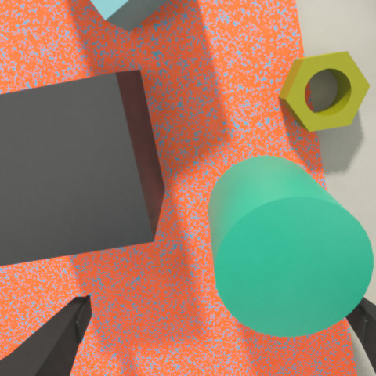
Measured in 3D, the distance from the nut near <344, 97> to the block near <60, 167> is 0.10 metres.
The z-distance from the camera to the block near <60, 167> is 0.11 metres.
The nut near <344, 97> lies at roughly 0.14 metres from the camera.
In camera coordinates, the cylinder near <285, 249> has a depth of 0.11 metres.
